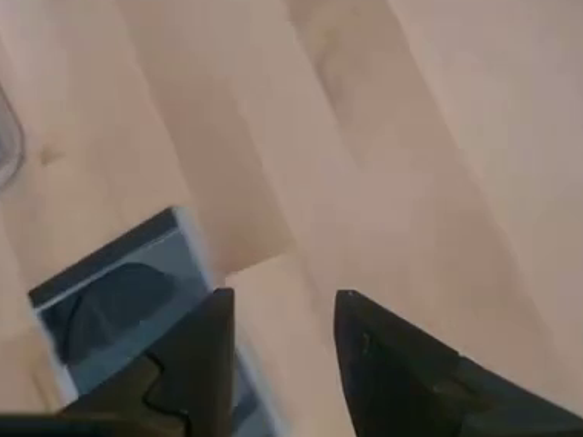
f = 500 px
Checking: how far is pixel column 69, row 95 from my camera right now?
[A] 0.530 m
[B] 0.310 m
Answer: B
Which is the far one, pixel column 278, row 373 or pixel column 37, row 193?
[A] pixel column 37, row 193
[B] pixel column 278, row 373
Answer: A
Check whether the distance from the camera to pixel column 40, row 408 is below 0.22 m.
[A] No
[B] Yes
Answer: A
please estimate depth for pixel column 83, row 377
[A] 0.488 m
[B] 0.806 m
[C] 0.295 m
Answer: C
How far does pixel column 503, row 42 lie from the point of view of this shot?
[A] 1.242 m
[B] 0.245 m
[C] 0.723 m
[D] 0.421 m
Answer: B
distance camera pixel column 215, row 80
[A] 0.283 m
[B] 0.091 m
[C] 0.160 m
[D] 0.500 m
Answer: A
